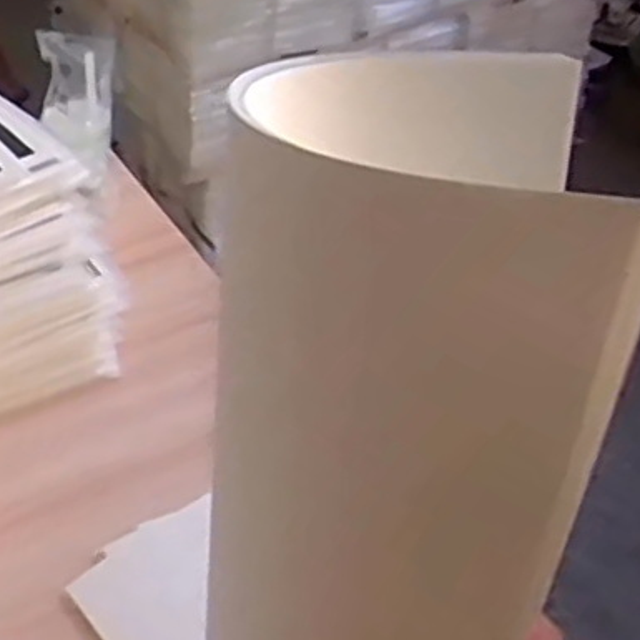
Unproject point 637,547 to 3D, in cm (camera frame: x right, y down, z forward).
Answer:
(58.4, 42.2, 187.2)

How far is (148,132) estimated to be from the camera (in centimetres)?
219.8

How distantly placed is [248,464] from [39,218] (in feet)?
2.320

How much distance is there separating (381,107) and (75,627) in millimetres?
655

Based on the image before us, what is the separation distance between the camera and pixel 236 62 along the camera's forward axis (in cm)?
190.1

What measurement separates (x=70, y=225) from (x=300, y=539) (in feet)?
2.398

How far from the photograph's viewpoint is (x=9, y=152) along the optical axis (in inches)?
39.98

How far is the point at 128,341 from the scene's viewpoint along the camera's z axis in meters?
1.098

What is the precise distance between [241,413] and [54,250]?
71.9cm

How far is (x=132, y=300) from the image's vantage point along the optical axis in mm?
1099

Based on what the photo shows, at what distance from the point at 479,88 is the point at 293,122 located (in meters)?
0.070

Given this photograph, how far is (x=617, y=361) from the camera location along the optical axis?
31.1cm

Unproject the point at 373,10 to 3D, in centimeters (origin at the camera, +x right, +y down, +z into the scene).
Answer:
(11.3, -67.7, 210.5)

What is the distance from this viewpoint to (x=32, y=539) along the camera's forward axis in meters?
0.944

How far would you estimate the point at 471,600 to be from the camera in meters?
0.382

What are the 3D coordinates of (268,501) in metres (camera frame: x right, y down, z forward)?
(-0.021, 0.071, 0.378)

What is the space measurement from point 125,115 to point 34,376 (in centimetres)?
135.0

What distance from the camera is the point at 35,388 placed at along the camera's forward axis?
3.381 feet
